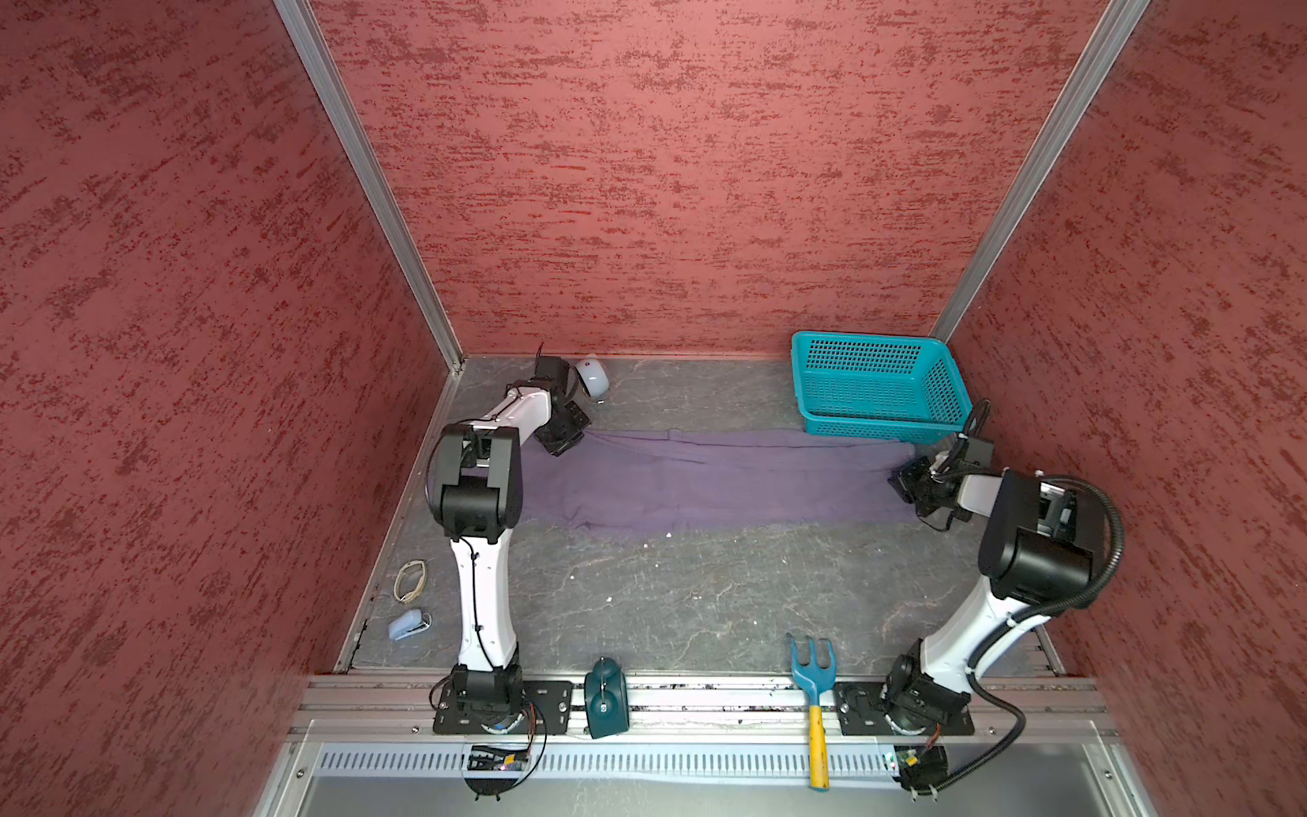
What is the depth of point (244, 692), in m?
0.660
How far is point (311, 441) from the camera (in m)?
0.772
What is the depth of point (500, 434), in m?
0.605
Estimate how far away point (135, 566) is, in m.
0.523
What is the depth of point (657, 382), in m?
1.199
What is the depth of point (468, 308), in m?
1.166
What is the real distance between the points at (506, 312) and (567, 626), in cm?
71.8
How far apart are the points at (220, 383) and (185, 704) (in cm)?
37.8
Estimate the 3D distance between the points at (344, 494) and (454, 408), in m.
0.330
